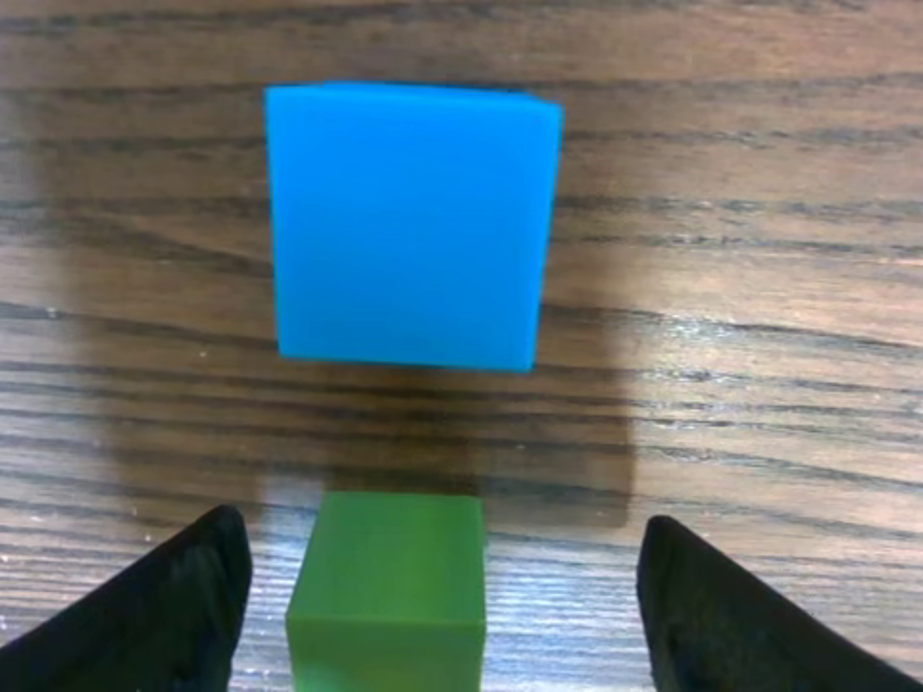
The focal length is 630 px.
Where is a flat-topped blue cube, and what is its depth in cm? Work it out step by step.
Position in the image: (414, 166)
Edge pixels: (400, 362), (416, 87)
Size in the image = √((416 − 400)² + (362 − 87)²) = 275 px
True size ≈ 2.6 cm
Distance from the camera = focal length × true size ÷ size in the image = 630 × 2.6 ÷ 275 = 6.0 cm
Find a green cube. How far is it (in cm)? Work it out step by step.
Position in the image: (385, 617)
Edge pixels: (295, 592), (483, 592)
Size in the image = 483 − 295 = 188 px
True size ≈ 2.5 cm
Distance from the camera = focal length × true size ÷ size in the image = 630 × 2.5 ÷ 188 = 8.4 cm
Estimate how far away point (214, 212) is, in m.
0.086
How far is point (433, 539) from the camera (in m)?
0.092
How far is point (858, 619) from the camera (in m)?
0.113
